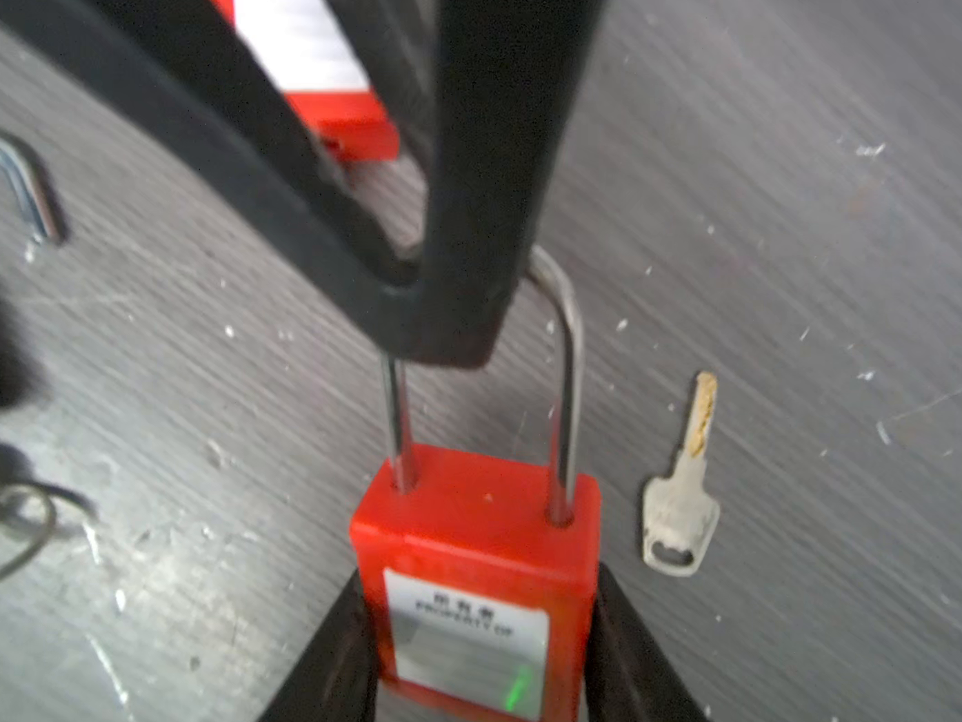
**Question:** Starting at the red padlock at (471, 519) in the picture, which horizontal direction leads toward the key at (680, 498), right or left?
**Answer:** right

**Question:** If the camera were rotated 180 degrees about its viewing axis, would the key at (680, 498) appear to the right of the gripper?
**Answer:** no

